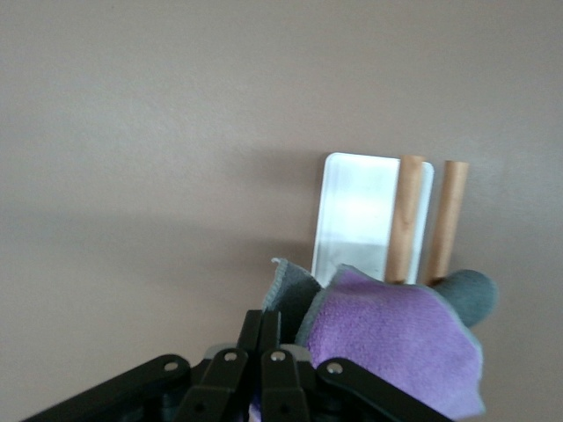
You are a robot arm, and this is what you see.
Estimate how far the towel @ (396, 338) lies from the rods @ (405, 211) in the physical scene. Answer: 15.0 centimeters
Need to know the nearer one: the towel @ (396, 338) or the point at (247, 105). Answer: the towel @ (396, 338)
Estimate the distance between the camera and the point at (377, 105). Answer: 32.4 centimeters
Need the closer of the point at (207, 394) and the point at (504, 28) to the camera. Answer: the point at (207, 394)
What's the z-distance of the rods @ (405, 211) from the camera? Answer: 29.7 centimeters
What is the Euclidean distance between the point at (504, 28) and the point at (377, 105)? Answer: 13.6 centimeters
